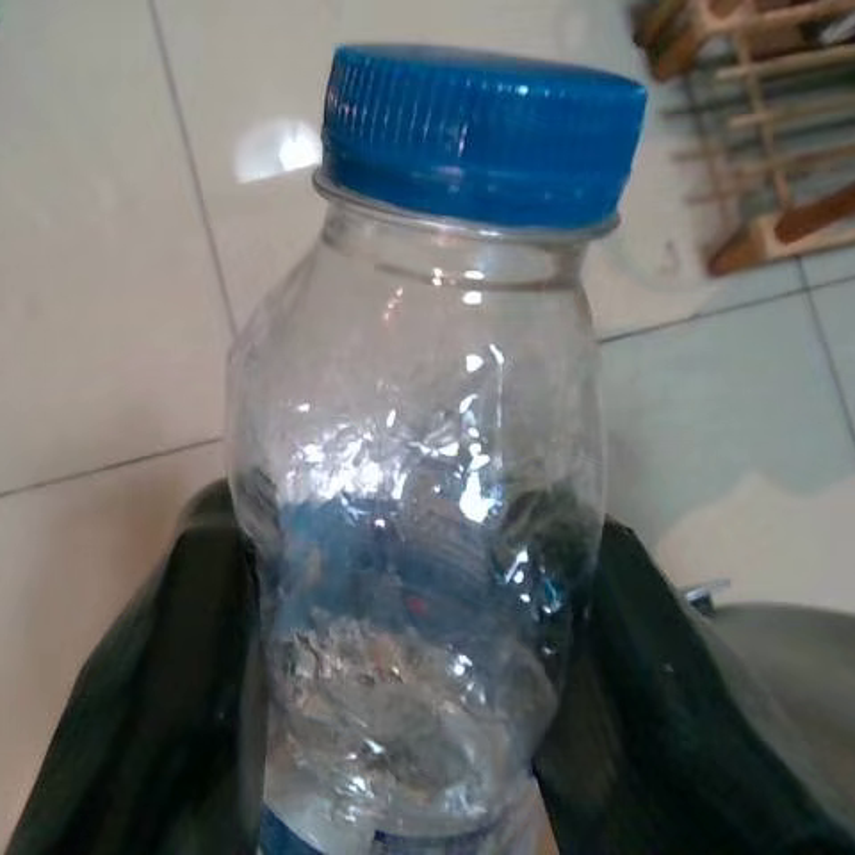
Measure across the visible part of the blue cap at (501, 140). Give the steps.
Actual span ≈ 2.9 cm
Endpoints: (324, 112), (632, 161)
Apparent span = √((632 − 324)² + (161 − 112)²) = 312 px
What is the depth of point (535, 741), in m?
0.077
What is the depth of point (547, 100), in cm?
6.1
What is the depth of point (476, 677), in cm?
7.3
